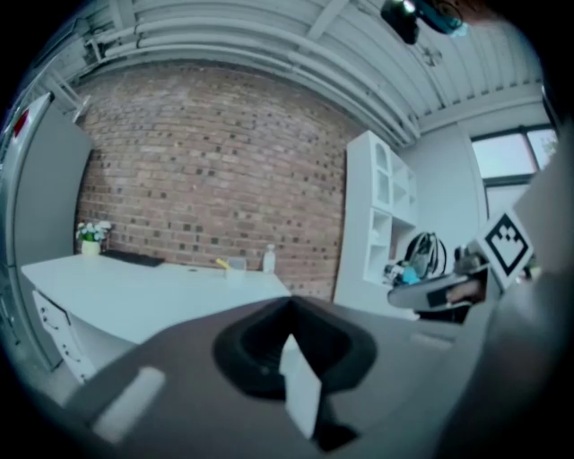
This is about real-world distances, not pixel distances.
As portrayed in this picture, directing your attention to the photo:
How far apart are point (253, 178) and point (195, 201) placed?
38.0 cm

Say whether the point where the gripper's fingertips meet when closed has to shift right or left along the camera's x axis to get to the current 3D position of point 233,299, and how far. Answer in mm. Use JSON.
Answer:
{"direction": "left", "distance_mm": 204}

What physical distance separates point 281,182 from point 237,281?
676 millimetres

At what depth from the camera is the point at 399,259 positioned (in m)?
1.368

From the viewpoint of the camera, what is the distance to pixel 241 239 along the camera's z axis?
2.653 feet

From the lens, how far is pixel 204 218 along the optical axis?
72.4cm

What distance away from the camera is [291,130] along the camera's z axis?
0.930m

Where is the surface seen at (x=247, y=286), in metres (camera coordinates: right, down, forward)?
(-0.184, 0.259, 0.573)

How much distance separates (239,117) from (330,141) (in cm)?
79.1

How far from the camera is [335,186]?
3.567 ft

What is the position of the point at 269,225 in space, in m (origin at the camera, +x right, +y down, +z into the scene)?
(-0.119, -0.027, 0.876)

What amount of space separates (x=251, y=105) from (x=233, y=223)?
0.920m

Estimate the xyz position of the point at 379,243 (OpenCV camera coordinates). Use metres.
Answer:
(0.683, 0.103, 0.889)

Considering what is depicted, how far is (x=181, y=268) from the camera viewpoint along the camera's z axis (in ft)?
2.017

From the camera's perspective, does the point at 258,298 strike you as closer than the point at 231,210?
Yes

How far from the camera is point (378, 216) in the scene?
959 mm

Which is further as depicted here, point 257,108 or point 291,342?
point 257,108

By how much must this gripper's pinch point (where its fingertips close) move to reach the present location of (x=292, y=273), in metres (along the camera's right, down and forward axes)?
(0.029, 0.266, 0.832)

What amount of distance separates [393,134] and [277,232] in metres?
2.064

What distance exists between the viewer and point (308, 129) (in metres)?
0.989

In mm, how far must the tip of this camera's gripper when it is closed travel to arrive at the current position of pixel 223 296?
463

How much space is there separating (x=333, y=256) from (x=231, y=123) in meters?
1.276

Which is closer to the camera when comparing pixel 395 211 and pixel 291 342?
pixel 291 342

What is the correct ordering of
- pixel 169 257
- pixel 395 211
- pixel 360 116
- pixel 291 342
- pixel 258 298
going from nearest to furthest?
pixel 291 342 < pixel 258 298 < pixel 169 257 < pixel 395 211 < pixel 360 116

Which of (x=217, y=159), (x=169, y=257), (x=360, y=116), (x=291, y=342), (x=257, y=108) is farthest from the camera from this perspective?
(x=360, y=116)

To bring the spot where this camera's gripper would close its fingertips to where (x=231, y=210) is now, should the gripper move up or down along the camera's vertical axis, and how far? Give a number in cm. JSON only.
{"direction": "up", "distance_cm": 17.1}

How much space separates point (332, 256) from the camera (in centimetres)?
107.6
